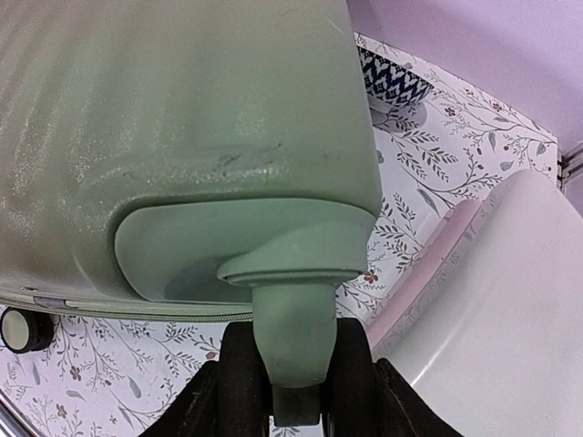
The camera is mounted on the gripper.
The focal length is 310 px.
Distance of point (x=442, y=39) from the lens, in inches? Digits only.
13.6
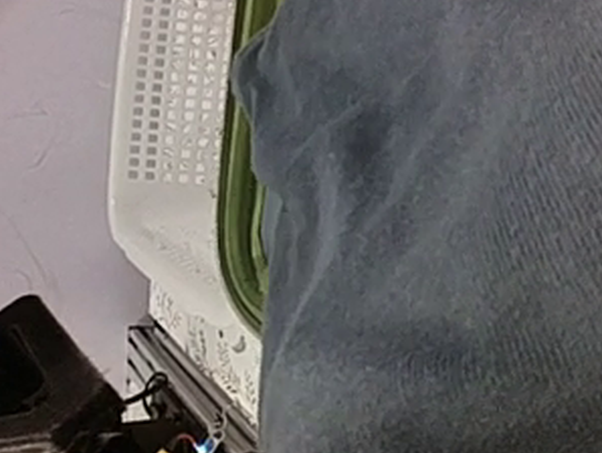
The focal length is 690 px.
Distance of point (x=126, y=69) from the lens, in inches? Digits only.
21.1
